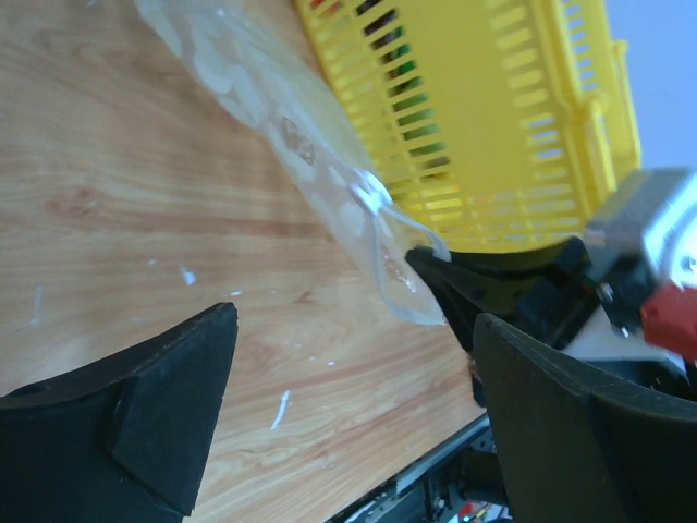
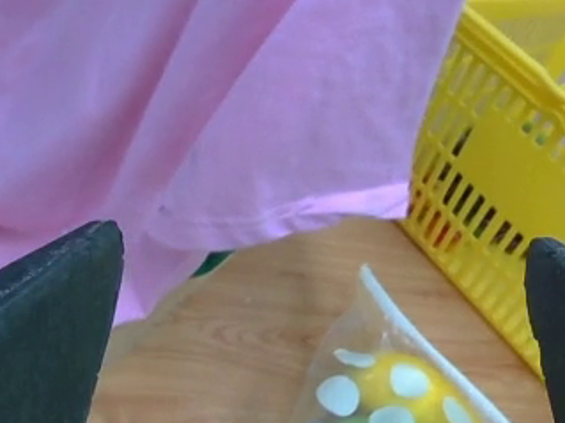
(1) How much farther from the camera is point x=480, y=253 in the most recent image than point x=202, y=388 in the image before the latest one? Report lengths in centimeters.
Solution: 51.7
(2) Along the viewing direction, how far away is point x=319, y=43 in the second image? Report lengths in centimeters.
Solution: 30.0
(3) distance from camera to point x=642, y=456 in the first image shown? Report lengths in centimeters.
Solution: 6.1
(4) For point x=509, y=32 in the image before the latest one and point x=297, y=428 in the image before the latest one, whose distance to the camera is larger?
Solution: point x=297, y=428 in the image before the latest one
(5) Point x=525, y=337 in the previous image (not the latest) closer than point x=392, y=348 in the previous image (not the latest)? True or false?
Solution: true
